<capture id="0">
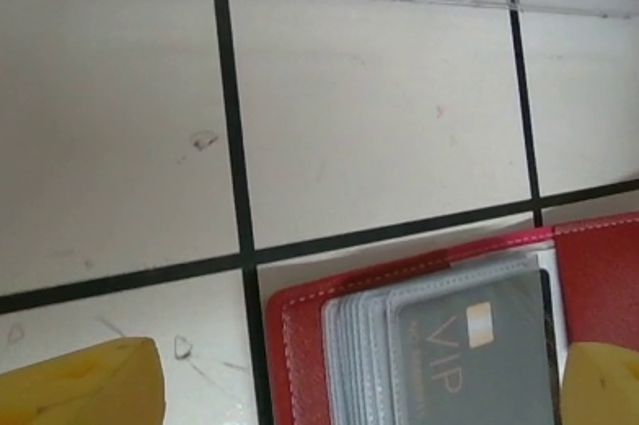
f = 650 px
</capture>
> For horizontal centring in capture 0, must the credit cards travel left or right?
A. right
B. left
B
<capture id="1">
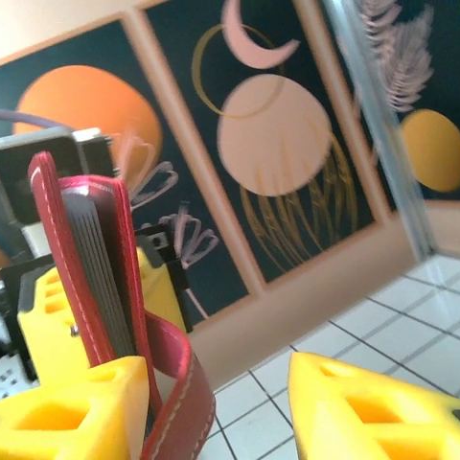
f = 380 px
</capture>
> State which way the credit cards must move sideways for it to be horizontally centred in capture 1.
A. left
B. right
B
